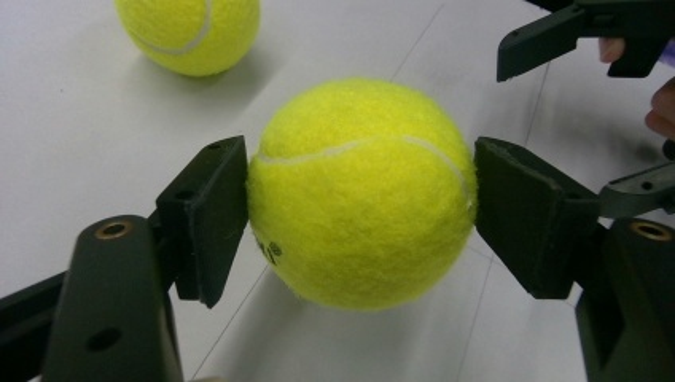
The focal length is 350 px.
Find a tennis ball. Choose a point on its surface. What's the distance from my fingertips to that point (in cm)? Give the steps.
Where the fingertips would meet: pixel (352, 176), depth ≈ 10.8 cm
Tennis ball: pixel (362, 180), depth ≈ 6.7 cm
Ahead = object depth - fingertip depth = 6.7 - 10.8 = -4.1 cm
Right of the fingertips ≈ 0.0 cm
Down from the fingertips ≈ 0.3 cm
Total distance = sqrt(ahead^2 + right^2 + down^2) = sqrt((-4.1)^2 + 0.0^2 + 0.3^2) = 4.1 cm
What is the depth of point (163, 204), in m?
0.070
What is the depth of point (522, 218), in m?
0.080
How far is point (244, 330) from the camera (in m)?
0.136
